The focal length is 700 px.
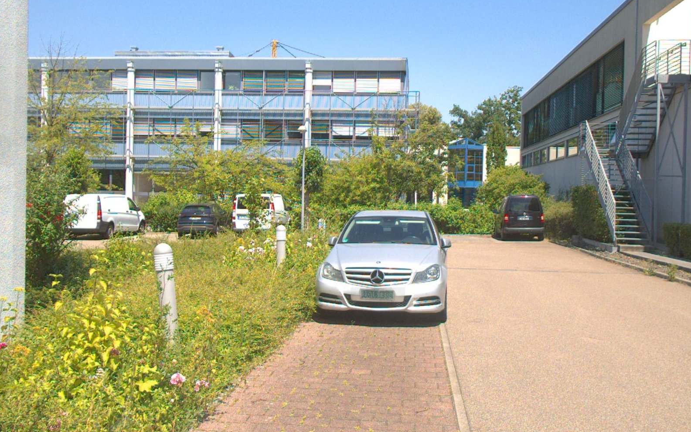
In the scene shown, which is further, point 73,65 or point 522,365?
point 73,65

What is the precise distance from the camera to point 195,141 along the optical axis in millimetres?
38534

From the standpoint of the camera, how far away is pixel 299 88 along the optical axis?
52064 millimetres

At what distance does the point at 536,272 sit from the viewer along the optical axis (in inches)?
653

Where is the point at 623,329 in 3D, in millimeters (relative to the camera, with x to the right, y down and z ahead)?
(3587, 1393, 9158)

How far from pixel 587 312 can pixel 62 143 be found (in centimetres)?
3506

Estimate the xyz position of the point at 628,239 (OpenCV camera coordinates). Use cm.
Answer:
(952, 75, 2381)

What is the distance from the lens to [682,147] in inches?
894

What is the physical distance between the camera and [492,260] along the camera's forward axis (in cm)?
2029

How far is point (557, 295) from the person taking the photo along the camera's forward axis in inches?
492

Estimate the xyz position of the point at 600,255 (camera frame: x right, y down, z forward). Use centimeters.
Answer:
(796, 118, 2211)

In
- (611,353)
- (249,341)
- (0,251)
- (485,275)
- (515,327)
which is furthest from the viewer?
(485,275)

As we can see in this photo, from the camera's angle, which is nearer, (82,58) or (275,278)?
(275,278)

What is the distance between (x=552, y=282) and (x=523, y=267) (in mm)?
3487

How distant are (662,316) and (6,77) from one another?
10.0m

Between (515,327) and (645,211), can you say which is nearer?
(515,327)

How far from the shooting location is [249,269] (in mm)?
10312

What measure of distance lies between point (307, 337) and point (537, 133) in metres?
45.1

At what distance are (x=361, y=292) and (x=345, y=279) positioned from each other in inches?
11.6

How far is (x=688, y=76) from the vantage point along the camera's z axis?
862 inches

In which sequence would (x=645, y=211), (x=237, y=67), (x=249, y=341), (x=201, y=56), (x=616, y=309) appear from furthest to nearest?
(x=201, y=56) → (x=237, y=67) → (x=645, y=211) → (x=616, y=309) → (x=249, y=341)

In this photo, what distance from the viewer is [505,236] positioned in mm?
29650

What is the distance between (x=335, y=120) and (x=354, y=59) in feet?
14.9
